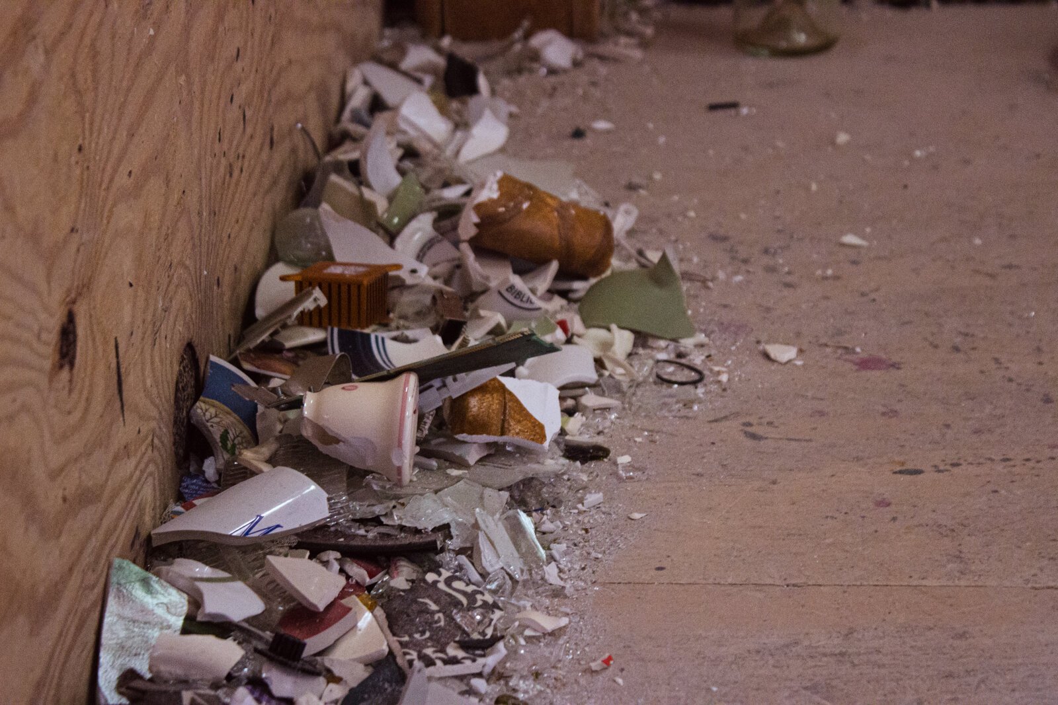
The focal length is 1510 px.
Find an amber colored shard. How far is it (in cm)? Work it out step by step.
Pixel: (544, 228)
Edges: (474, 205), (613, 252)
Size in the image = √((613 - 474)² + (252 - 205)²) = 147 px
True size ≈ 10.8 cm
Depth = focal length · true size / size in the image = 1510 · 10.8 / 147 = 110.9 cm
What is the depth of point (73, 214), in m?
0.746
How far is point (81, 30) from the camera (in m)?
0.748
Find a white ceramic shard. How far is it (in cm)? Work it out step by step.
Pixel: (252, 512)
Edges: (151, 535), (326, 493)
Size in the image = √((326 - 151)² + (535 - 493)²) = 180 px
True size ≈ 10.2 cm
Depth = focal length · true size / size in the image = 1510 · 10.2 / 180 = 85.6 cm
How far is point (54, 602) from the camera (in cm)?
73.4
